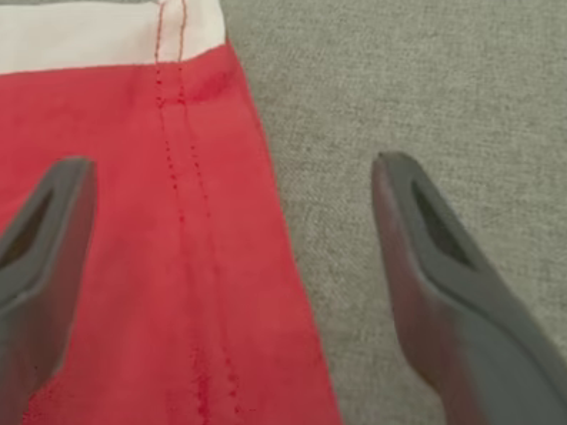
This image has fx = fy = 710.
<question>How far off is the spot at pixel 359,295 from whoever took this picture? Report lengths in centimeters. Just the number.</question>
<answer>13.0</answer>
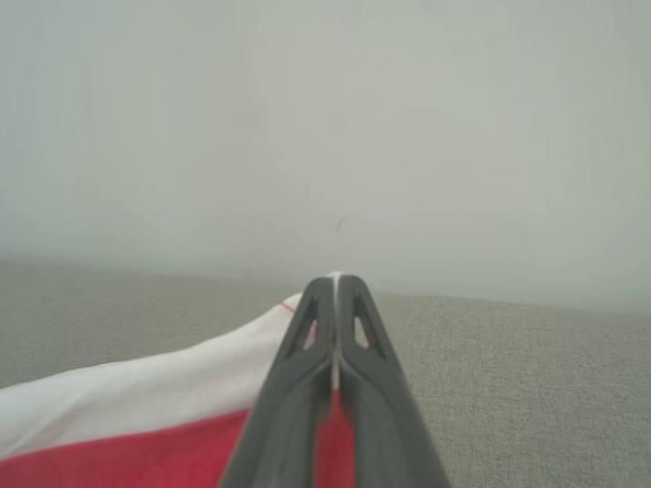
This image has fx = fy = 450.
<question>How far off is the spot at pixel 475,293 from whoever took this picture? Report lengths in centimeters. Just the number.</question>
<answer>48.5</answer>
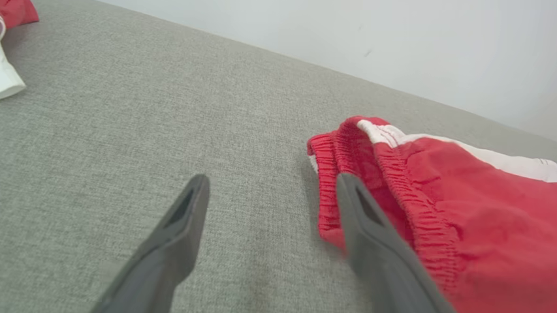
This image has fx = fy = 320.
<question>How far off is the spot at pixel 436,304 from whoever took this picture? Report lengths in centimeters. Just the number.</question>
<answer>6.2</answer>
